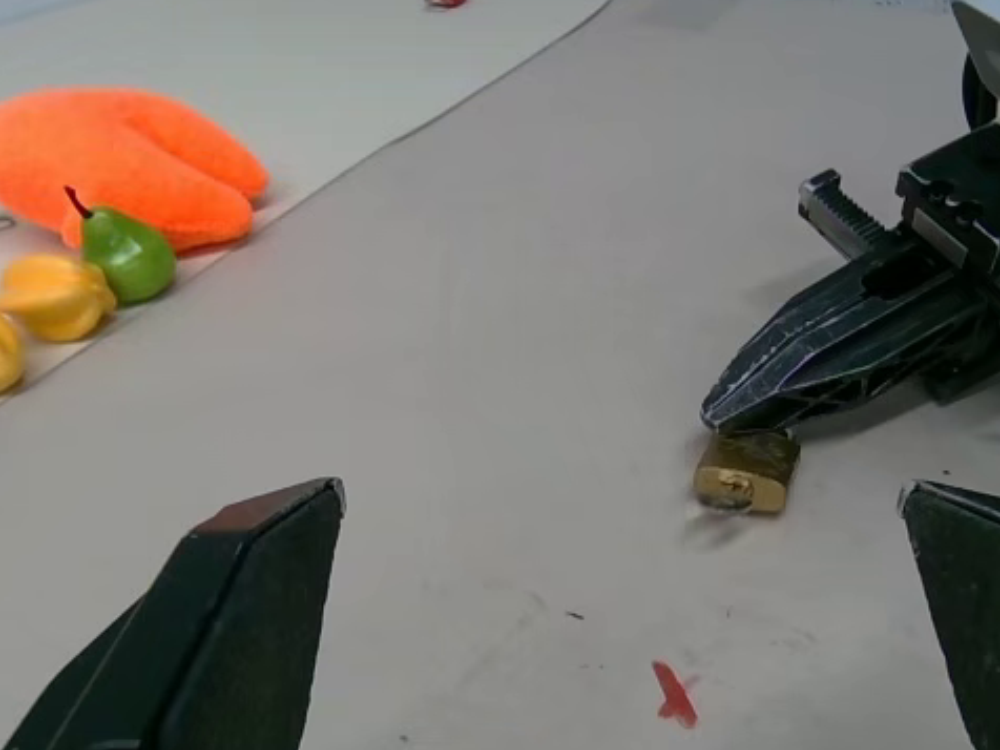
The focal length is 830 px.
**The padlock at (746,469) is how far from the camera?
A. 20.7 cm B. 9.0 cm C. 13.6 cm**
A

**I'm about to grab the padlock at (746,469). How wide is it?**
2.3 cm

